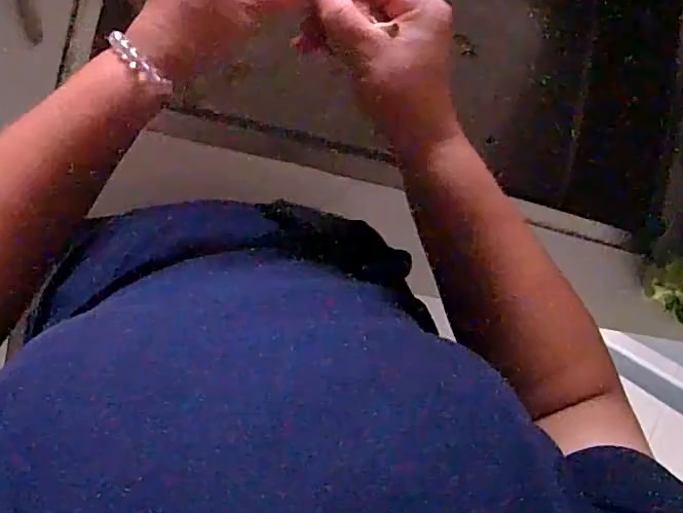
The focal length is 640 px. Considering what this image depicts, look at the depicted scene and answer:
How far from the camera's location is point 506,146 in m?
0.907

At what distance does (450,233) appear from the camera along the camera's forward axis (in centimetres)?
36.5

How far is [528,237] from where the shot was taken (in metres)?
0.370

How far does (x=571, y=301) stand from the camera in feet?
1.224

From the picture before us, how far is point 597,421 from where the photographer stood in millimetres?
335

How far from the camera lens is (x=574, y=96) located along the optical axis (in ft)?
2.804
